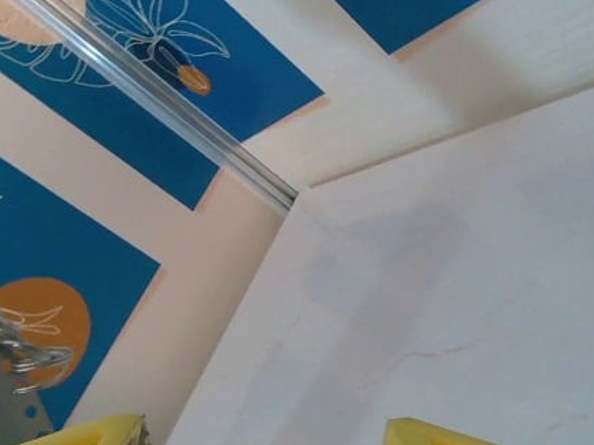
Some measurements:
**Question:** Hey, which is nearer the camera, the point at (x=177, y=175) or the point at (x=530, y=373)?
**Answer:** the point at (x=530, y=373)

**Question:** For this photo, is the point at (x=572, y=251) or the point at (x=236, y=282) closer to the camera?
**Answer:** the point at (x=572, y=251)

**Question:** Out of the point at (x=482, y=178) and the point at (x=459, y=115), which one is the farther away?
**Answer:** the point at (x=459, y=115)

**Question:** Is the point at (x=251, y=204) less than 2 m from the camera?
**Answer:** yes

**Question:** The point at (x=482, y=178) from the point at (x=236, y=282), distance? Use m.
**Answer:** about 0.490 m

